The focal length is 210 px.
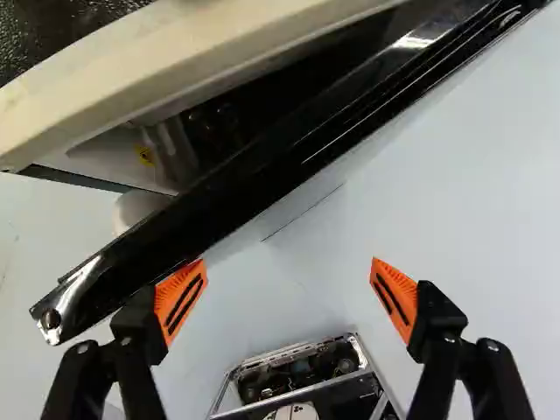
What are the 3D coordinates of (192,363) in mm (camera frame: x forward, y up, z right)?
(907, -637, -415)

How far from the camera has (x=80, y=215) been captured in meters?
0.958

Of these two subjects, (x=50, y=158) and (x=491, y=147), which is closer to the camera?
(x=50, y=158)

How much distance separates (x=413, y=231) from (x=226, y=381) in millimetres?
959

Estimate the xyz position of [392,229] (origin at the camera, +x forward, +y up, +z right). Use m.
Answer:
(0.902, -0.048, 0.454)

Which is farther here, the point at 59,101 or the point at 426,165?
the point at 426,165

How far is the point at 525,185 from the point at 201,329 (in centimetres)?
155.9

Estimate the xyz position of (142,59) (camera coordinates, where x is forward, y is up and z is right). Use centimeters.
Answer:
(13.3, 10.4, -9.5)

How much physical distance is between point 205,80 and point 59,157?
0.435 feet

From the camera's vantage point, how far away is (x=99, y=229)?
3.118 ft

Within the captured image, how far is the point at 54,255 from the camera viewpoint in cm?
95.9

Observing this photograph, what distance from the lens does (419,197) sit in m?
0.902

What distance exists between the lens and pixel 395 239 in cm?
89.9

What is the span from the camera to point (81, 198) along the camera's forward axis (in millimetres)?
960

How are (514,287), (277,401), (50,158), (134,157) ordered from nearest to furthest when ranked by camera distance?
1. (50,158)
2. (134,157)
3. (277,401)
4. (514,287)

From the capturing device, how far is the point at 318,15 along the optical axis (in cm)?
13.9

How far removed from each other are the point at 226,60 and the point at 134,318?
17.1cm

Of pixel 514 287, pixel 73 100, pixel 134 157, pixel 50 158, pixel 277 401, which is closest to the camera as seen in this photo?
pixel 73 100

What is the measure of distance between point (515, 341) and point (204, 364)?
136.1 cm

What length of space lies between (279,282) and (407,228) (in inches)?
23.60

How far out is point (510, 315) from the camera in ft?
2.847

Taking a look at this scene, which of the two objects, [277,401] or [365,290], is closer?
[277,401]

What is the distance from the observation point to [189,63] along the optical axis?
136 millimetres
